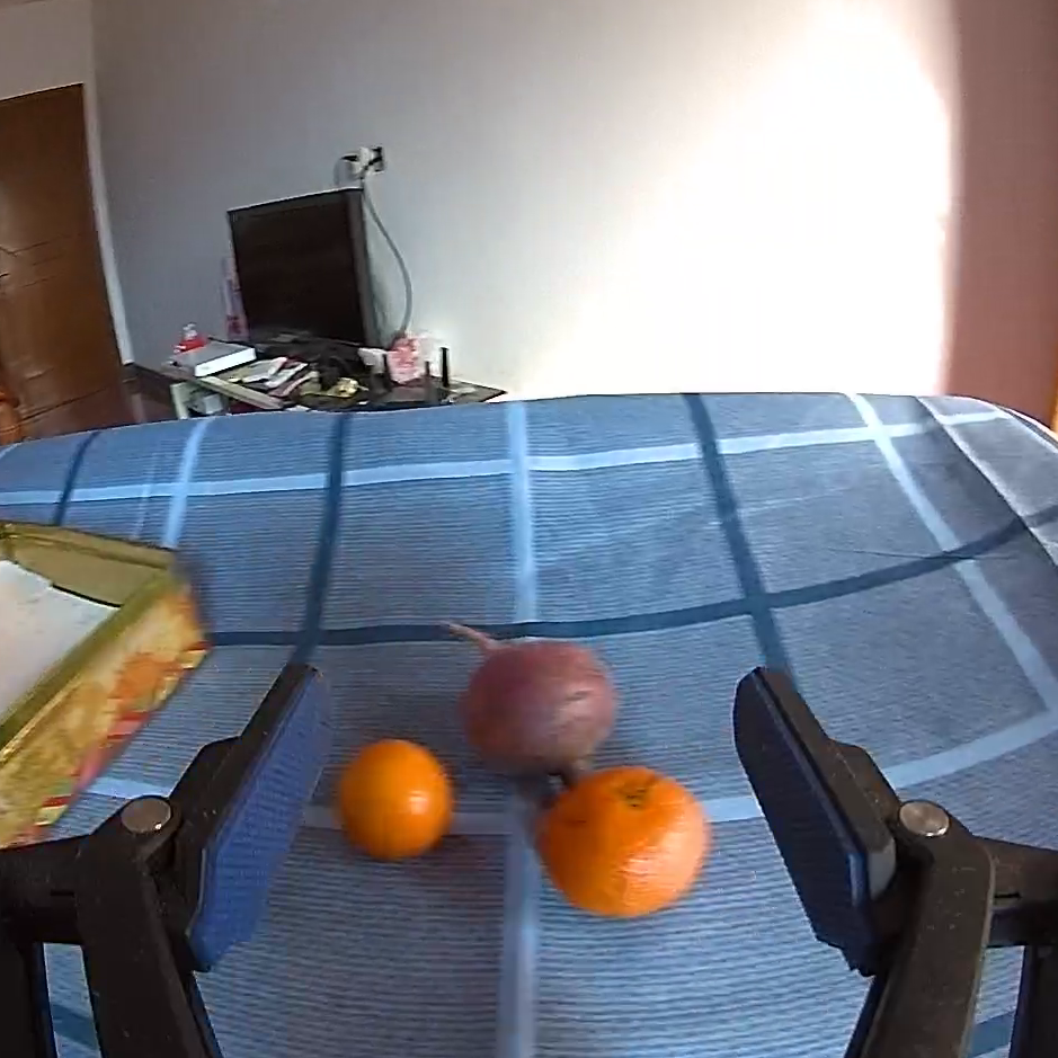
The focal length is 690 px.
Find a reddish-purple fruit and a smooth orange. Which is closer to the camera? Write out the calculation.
Reddish-purple fruit: at (536, 705), depth ≈ 21.4 cm
Smooth orange: at (393, 798), depth ≈ 19.3 cm
Depths: 19.3 < 21.4
Answer: smooth orange
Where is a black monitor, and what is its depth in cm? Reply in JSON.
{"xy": [299, 254], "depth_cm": 185.6}
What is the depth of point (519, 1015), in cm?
14.8
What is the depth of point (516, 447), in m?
0.381
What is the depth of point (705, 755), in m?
0.233
